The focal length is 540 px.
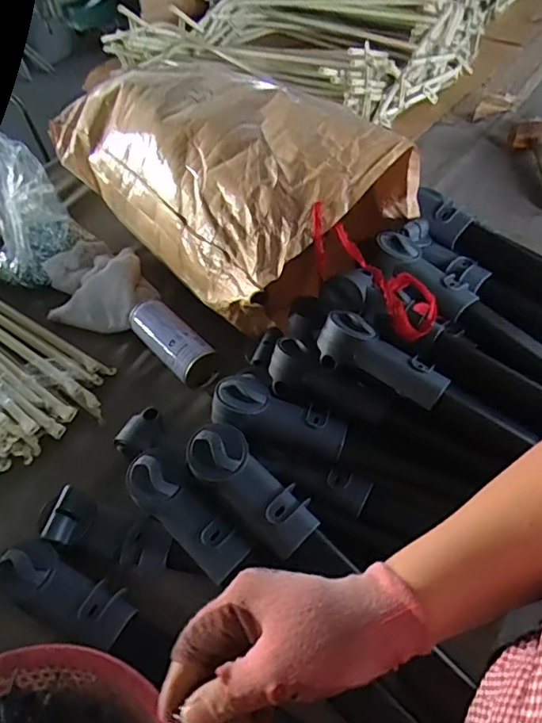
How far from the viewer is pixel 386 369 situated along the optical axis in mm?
637

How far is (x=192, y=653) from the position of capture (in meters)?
0.307

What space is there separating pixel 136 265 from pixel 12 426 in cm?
35.6

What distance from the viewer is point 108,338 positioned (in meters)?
0.863

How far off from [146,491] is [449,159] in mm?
901

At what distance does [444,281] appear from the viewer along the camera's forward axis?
741 millimetres

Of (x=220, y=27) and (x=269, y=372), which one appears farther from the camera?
(x=220, y=27)

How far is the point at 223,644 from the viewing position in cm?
30.5

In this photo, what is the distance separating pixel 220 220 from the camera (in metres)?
0.759

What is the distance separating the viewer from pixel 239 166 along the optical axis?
76.2cm

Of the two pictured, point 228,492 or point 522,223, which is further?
point 522,223

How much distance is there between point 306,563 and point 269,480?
0.092 m

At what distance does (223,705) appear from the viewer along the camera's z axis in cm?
28.7

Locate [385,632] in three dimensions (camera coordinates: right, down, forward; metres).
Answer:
(0.060, 0.142, 0.284)

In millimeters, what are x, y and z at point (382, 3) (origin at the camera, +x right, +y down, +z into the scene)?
(288, -925, 1394)

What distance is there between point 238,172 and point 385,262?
24.2 centimetres

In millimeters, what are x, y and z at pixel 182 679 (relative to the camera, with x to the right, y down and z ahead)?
(-50, 180, 304)

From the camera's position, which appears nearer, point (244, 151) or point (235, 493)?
point (235, 493)

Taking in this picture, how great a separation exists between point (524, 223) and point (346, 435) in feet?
1.974

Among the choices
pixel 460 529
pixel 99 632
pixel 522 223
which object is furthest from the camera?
pixel 522 223

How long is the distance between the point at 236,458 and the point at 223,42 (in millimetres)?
1337

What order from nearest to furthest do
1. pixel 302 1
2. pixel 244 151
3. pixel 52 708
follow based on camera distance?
pixel 52 708 < pixel 244 151 < pixel 302 1

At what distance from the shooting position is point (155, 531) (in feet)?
2.016
